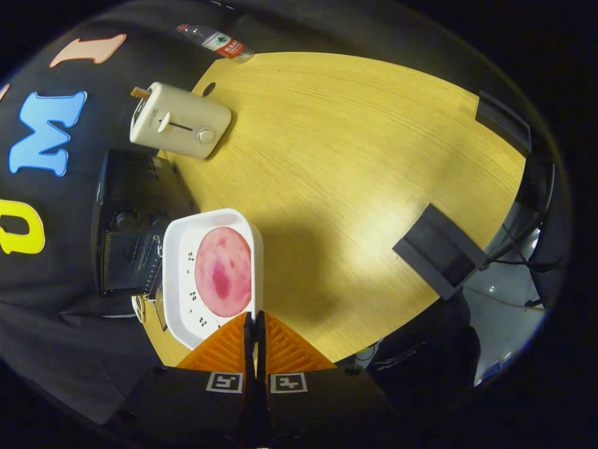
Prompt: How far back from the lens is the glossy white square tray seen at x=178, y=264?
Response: 21.6 cm

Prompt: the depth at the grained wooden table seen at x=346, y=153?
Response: 21.4 cm

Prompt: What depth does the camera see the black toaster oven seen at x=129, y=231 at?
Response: 26.5 cm

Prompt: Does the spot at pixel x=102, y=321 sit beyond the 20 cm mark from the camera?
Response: yes

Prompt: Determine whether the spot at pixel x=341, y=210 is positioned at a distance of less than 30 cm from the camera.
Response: yes

